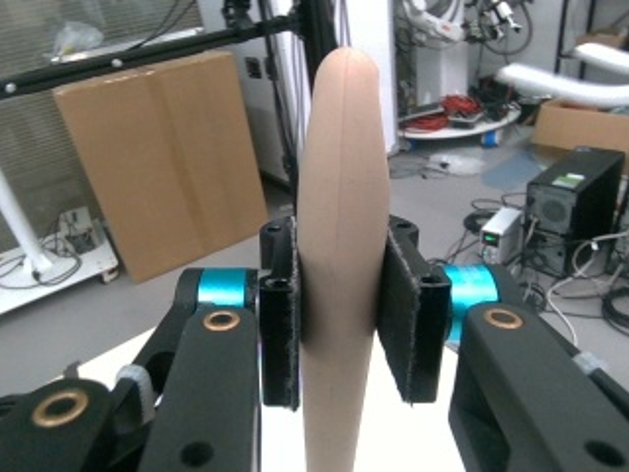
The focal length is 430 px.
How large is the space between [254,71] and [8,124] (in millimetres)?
1298

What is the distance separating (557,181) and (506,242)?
30.9 cm

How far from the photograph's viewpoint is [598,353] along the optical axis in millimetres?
1357

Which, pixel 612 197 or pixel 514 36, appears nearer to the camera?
pixel 612 197

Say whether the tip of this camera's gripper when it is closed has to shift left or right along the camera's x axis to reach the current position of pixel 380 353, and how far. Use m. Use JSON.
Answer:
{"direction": "right", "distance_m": 0.084}

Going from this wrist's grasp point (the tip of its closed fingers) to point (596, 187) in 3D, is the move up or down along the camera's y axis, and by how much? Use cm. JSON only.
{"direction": "up", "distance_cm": 17.2}

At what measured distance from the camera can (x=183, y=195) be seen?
6.576 feet

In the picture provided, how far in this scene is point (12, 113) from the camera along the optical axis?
2.082 meters

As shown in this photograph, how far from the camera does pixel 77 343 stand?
1727 mm

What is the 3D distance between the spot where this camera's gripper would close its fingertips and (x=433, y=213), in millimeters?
2183

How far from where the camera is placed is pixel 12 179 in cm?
218.7

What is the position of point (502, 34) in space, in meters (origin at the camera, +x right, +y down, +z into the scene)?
(1.169, -1.260, 2.723)

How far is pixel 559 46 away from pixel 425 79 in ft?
2.980

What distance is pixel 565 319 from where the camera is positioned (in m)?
1.482

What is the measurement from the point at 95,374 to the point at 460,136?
8.571ft

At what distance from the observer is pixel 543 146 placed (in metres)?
2.539

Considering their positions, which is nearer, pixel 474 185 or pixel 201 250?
pixel 201 250

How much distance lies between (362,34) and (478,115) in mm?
1019

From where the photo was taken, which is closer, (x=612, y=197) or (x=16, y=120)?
(x=612, y=197)

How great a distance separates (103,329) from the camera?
5.845ft

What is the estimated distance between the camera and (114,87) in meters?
1.672

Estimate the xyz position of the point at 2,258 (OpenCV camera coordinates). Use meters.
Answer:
(-1.750, 0.128, 2.289)

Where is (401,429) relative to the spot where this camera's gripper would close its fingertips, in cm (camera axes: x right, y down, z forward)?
(9.3, 20.6, 36.0)

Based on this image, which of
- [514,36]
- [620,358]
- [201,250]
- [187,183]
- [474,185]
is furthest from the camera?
[514,36]

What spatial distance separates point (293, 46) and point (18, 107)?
1.585 metres

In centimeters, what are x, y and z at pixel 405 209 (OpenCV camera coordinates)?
(48.0, -14.0, 229.5)

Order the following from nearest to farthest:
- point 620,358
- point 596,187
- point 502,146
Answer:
point 620,358
point 596,187
point 502,146
